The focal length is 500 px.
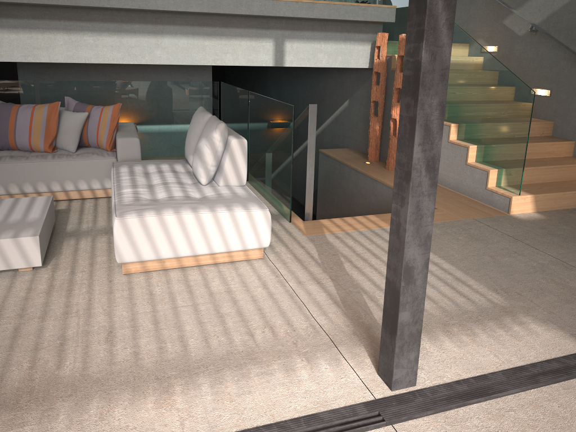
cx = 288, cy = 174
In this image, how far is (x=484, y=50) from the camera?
4870 millimetres

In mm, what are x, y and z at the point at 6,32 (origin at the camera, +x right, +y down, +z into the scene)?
(-2883, -1453, 5090)

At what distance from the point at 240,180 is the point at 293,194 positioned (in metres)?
6.26

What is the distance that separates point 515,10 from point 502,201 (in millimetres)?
2811

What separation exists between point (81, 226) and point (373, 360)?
2.63m

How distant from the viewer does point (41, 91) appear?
19.0 feet

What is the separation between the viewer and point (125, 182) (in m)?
3.74

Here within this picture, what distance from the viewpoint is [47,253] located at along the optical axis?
342cm

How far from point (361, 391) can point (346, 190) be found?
4468 mm

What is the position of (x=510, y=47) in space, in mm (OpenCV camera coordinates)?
(2816, -1604, 6292)

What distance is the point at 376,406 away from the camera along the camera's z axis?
2.03 m

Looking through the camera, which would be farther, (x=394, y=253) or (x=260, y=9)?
(x=260, y=9)

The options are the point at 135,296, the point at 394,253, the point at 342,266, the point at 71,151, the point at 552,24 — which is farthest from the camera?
the point at 552,24

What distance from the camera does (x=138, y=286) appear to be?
2992 mm

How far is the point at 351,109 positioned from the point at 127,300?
5.26 meters

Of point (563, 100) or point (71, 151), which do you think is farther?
point (563, 100)

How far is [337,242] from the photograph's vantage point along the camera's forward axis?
3.77 meters

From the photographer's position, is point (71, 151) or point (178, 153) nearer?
point (71, 151)

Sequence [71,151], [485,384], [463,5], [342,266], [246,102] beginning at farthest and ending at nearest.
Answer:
[463,5], [246,102], [71,151], [342,266], [485,384]

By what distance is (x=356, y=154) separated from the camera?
7.01 m

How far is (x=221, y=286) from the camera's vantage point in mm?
3022

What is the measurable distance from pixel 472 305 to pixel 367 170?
3.28 meters

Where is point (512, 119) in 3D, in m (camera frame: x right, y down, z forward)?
(2.07, -0.50, 4.58)
